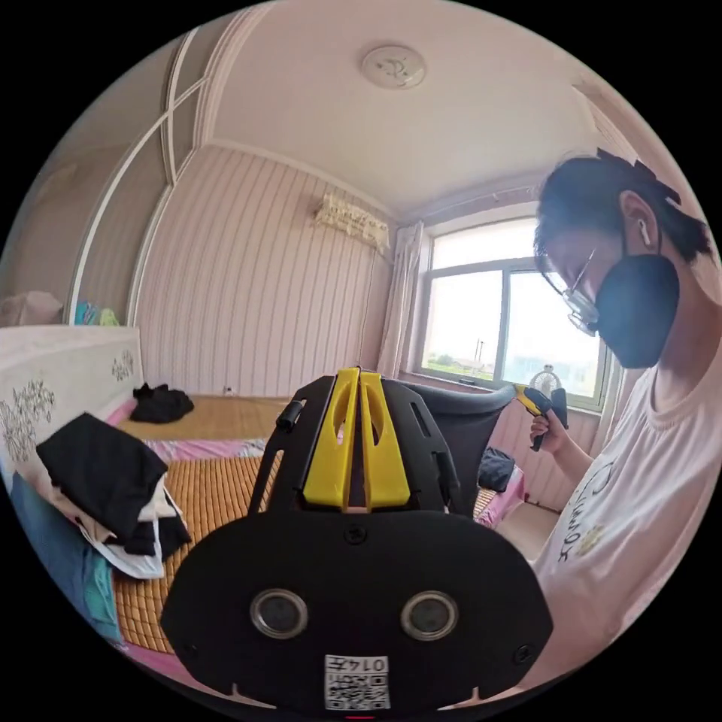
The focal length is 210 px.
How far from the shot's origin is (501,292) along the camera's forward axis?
198.0 cm

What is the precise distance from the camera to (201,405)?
4.636 feet

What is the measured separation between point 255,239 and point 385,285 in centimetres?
177.3

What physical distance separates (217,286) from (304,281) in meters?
0.901

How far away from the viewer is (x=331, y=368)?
2.528m

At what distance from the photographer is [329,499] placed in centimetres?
5.9

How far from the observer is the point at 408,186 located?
6.601 ft

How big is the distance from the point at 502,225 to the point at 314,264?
233.3cm

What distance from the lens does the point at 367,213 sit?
221.3 cm

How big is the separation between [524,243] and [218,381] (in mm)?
3550

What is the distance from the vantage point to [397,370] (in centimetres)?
269.9

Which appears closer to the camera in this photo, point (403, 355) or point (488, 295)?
point (488, 295)

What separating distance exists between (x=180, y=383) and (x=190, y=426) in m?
0.782

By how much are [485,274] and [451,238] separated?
0.828m

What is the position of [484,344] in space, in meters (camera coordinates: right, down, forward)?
(1.339, -0.256, 2.126)

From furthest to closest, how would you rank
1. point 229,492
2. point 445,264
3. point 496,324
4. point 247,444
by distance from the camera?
point 445,264 > point 496,324 > point 247,444 > point 229,492

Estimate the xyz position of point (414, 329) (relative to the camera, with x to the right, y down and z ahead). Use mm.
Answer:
(651, -507, 2699)

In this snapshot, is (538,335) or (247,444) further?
(538,335)

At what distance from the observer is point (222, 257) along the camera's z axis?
1556mm

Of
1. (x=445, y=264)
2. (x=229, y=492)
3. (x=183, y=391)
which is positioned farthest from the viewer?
(x=445, y=264)

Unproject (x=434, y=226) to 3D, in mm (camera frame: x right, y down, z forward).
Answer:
(953, -1916, 2413)

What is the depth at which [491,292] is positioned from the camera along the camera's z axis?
207.0 centimetres
